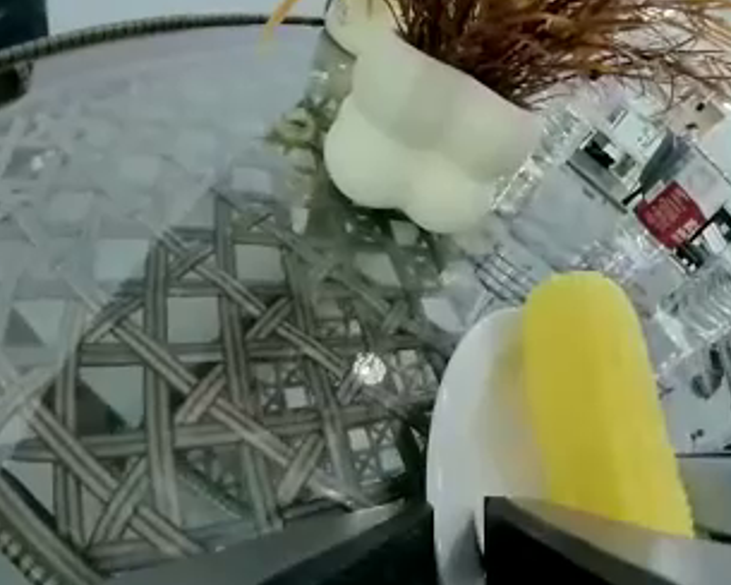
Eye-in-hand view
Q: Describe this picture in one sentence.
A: A gripper reaches over a glass-topped table with a woven pattern, where a yellow, corn-like object rests on a white plate near a lumpy white vase of reddish-brown dried stems.
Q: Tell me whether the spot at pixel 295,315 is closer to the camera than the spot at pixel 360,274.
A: yes
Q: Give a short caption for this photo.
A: Glass-topped woven table with plate and vase
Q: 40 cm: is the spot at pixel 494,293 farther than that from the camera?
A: no
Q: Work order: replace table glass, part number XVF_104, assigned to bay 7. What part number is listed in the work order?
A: XVF_104
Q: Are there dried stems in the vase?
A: Yes, the vase holds reddish-brown dried stems.
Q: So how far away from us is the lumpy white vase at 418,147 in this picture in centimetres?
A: approx. 15.7 cm
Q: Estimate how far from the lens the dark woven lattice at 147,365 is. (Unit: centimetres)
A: approx. 11.5 cm
